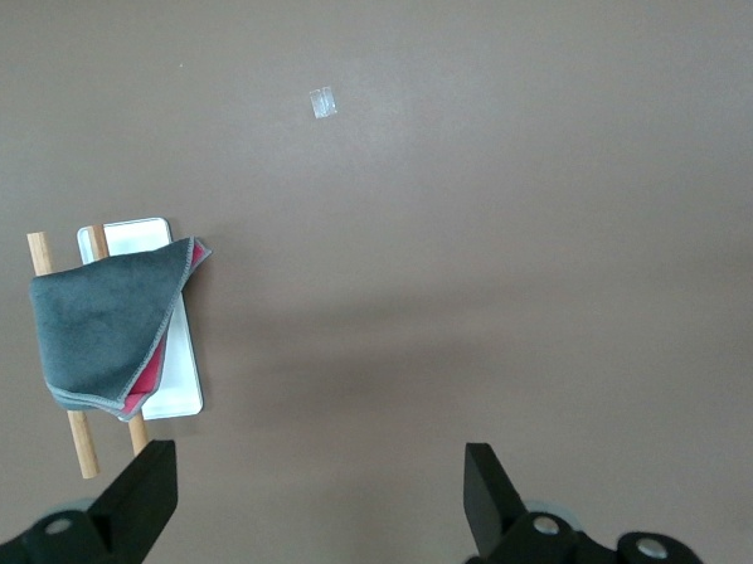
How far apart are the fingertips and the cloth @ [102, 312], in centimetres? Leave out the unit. 37.3
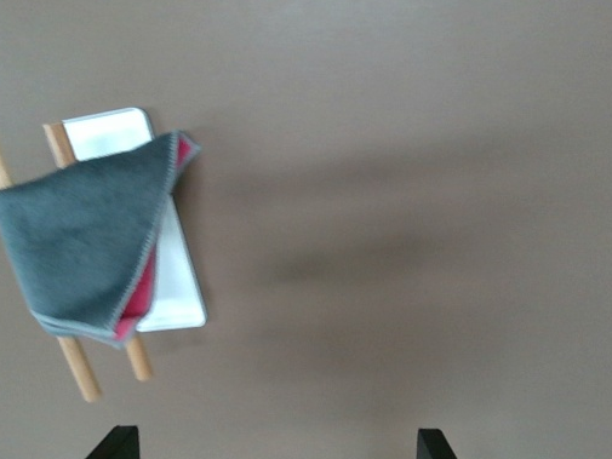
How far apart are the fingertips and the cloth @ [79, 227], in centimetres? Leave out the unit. 29.1
